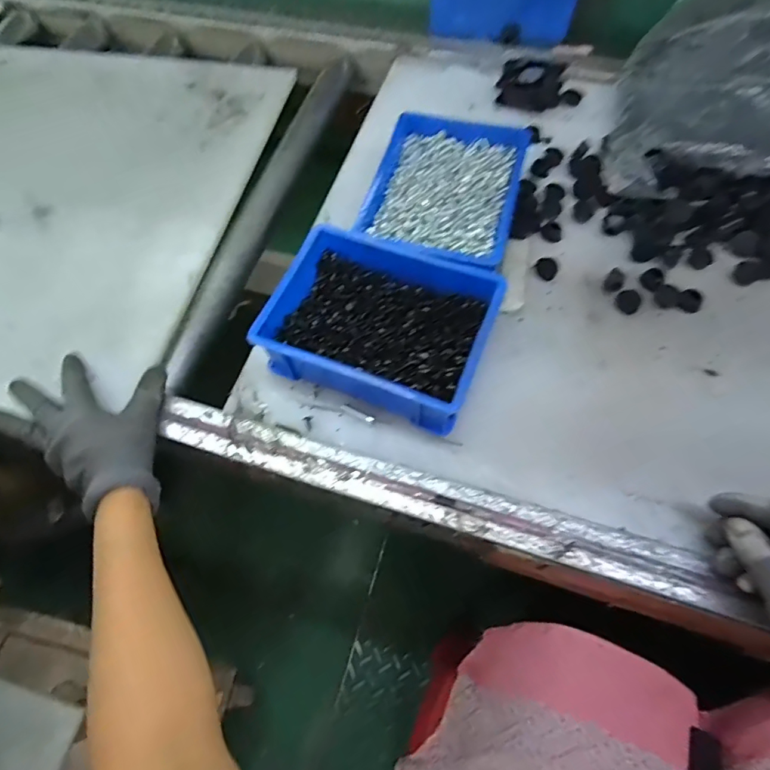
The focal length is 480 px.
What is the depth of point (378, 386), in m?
0.417
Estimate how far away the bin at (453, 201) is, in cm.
51.1
